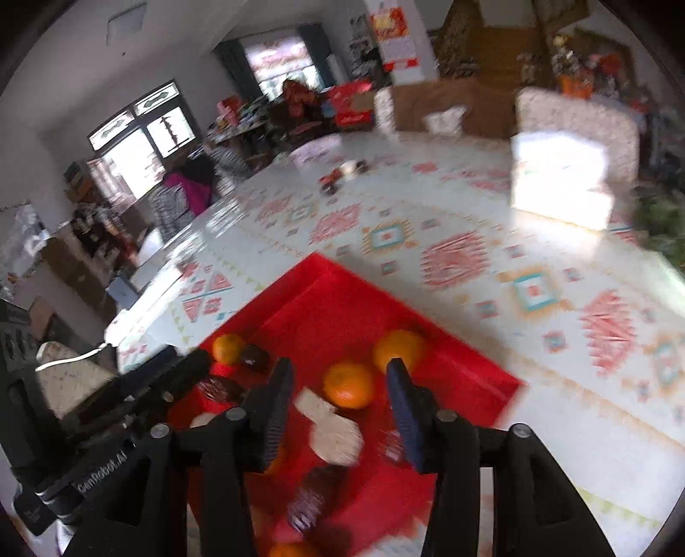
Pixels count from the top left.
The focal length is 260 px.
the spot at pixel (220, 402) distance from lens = 20.0 centimetres
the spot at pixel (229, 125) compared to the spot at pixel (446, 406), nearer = the spot at pixel (446, 406)
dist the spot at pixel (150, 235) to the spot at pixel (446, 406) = 475.3 centimetres
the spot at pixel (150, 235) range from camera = 348.8 centimetres
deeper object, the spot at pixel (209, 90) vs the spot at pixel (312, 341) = the spot at pixel (209, 90)
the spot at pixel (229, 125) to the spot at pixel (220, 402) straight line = 448.2 centimetres
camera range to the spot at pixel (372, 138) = 64.4 centimetres
